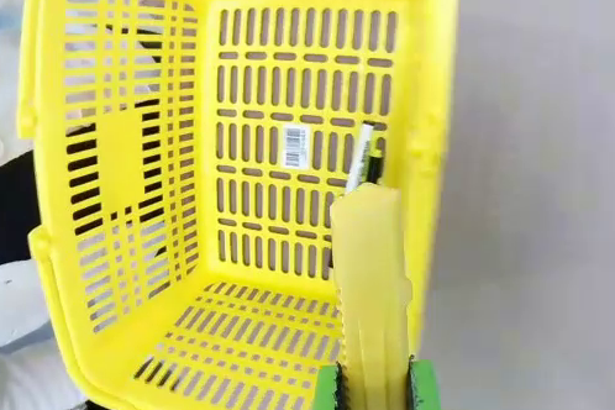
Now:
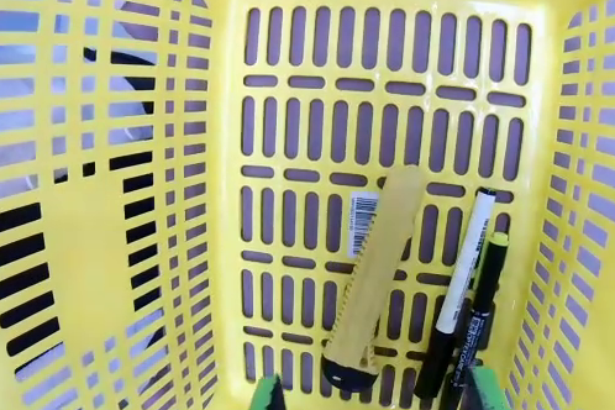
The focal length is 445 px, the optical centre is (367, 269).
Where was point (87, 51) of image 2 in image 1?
[123, 42]
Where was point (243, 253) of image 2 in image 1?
[218, 167]
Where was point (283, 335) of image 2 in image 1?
[243, 224]
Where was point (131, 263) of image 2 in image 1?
[144, 163]
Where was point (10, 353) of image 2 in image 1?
[72, 202]
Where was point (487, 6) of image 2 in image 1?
[367, 2]
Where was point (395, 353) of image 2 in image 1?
[316, 236]
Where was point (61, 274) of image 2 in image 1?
[103, 163]
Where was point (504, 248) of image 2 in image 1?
[380, 160]
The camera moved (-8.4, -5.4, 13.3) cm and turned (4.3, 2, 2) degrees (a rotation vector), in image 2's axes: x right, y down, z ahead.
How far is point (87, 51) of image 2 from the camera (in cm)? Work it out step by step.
Same point in image 1: (123, 42)
Lens distortion: too large to triangulate
Depth ≈ 14.2 cm
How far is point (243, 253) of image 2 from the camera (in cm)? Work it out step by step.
Same point in image 1: (218, 167)
Lens distortion: too large to triangulate
Depth ≈ 28.2 cm
